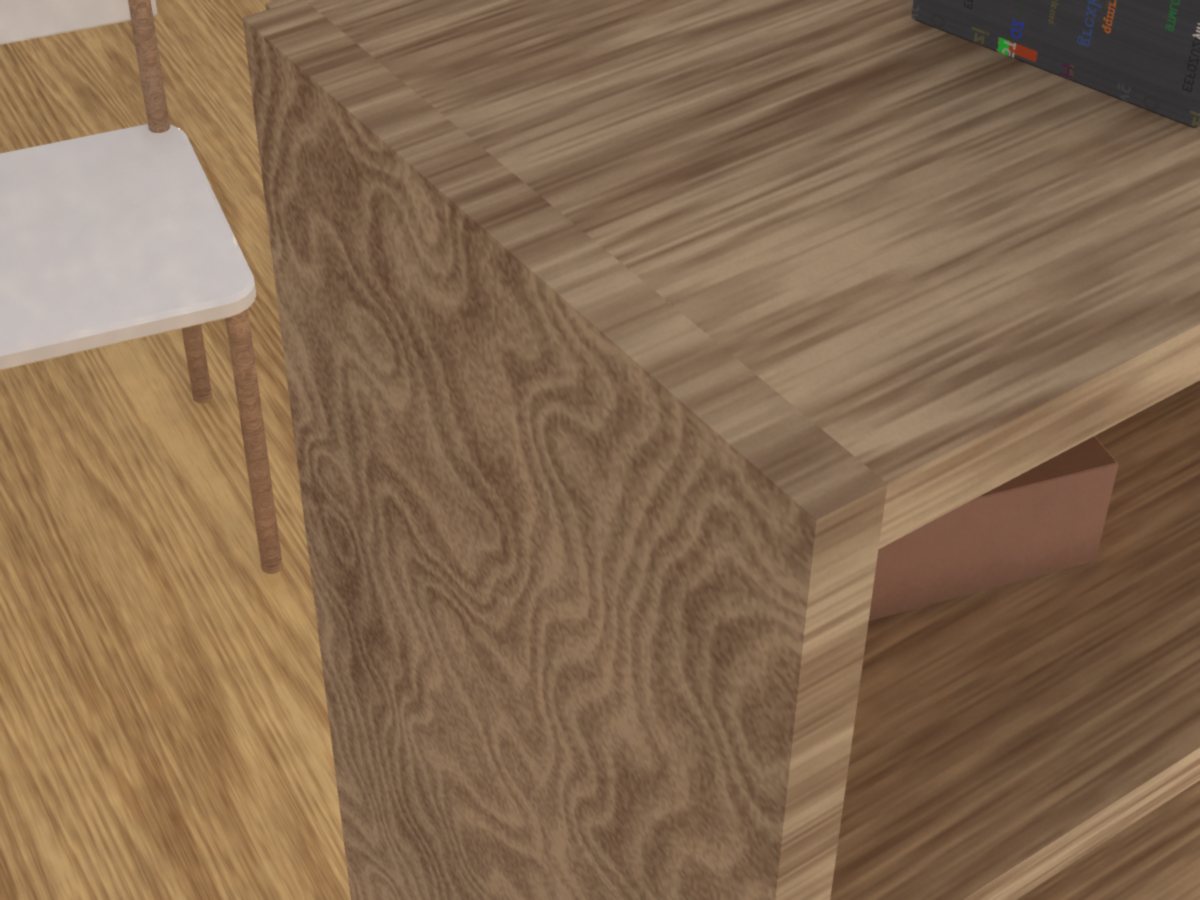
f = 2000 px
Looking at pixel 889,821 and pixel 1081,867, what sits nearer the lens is pixel 889,821.
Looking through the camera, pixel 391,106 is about 0.402m away.
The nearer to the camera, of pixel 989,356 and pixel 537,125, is pixel 989,356.
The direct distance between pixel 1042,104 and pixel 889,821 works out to 0.160m.
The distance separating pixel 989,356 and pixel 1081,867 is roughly 0.314m.
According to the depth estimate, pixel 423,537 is 0.457m from the camera.
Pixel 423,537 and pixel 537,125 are 0.107m apart.
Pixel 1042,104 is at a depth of 0.405m.
